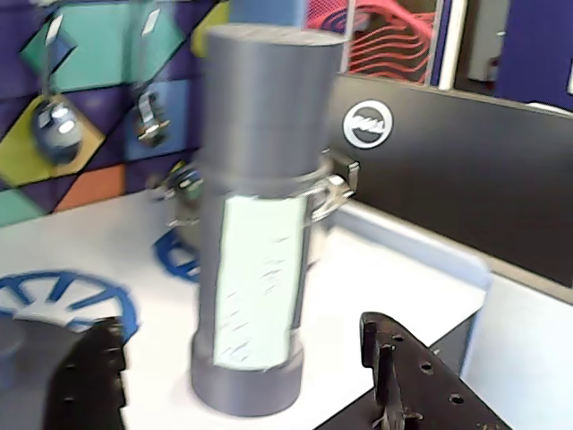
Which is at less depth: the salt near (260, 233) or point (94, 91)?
the salt near (260, 233)
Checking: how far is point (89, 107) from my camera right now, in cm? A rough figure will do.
about 36cm
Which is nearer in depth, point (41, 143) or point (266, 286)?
point (266, 286)
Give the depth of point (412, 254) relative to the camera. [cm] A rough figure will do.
about 35cm
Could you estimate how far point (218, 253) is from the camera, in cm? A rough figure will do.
about 19cm
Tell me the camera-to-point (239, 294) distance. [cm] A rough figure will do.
about 20cm
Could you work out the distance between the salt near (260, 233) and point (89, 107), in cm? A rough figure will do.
about 22cm
